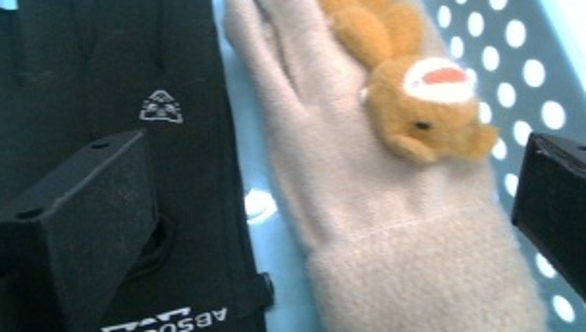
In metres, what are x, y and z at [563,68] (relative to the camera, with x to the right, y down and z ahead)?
(0.081, -0.029, 0.121)

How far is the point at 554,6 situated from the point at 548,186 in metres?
0.072

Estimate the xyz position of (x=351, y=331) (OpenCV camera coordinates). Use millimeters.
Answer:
(20, 55, 138)

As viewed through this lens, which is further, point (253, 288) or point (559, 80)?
point (253, 288)

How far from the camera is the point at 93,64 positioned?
0.160m

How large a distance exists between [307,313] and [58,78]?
0.428 ft

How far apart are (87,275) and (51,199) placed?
15mm

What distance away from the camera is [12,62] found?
161mm

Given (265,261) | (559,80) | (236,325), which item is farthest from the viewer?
(265,261)

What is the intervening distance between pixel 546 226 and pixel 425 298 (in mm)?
61

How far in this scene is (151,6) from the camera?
0.572 feet

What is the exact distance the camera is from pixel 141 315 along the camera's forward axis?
142mm

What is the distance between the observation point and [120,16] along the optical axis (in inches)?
6.65

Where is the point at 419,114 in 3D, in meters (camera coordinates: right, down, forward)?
(0.040, -0.016, 0.132)

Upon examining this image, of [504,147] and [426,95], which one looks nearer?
[426,95]

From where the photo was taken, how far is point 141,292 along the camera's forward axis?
0.144 meters

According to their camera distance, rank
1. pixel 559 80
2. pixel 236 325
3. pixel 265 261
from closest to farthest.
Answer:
pixel 559 80, pixel 236 325, pixel 265 261

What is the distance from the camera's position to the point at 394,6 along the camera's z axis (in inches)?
6.67

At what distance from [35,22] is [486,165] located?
0.180m

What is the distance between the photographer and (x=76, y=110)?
0.154 meters

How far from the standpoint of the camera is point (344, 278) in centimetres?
14.2

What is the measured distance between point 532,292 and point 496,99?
6.9 centimetres

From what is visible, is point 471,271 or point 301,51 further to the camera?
point 301,51
